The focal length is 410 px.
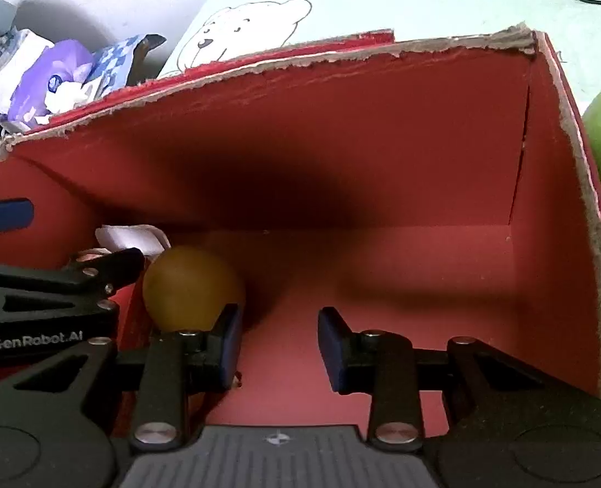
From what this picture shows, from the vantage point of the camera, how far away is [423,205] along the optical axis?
0.695 feet

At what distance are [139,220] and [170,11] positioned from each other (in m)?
0.473

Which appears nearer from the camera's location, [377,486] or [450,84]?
[377,486]

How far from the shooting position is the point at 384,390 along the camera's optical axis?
7.2 cm

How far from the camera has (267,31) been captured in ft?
1.273

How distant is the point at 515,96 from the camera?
130 mm

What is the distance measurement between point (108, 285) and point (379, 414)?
138 mm

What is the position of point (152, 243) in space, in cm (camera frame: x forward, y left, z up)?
(25.6, 9.6, 0.0)

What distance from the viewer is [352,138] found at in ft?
0.564

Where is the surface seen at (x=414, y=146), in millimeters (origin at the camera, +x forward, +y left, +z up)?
(170, -50, 42)

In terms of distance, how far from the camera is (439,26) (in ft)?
1.008

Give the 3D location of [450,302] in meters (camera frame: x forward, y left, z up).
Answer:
(0.209, -0.080, -0.032)

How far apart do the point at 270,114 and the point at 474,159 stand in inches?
3.63

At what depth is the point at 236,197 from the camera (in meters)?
0.238

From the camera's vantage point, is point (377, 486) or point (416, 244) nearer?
point (377, 486)

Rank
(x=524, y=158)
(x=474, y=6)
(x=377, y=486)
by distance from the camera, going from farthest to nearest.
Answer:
(x=474, y=6), (x=524, y=158), (x=377, y=486)

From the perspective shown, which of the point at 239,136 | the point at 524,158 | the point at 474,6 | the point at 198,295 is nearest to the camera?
the point at 524,158

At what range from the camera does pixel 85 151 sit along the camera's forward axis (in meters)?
0.212

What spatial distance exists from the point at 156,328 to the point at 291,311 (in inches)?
3.29

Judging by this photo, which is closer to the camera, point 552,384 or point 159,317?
point 552,384

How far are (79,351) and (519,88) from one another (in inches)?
6.25

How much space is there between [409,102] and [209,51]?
33.7cm

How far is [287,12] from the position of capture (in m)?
0.393
